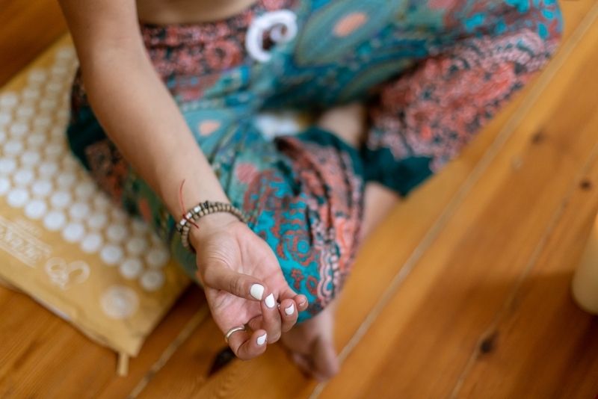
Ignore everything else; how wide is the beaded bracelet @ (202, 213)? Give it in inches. 2.5 inches
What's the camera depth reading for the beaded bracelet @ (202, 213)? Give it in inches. 37.5 inches
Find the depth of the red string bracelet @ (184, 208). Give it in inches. 37.8 inches
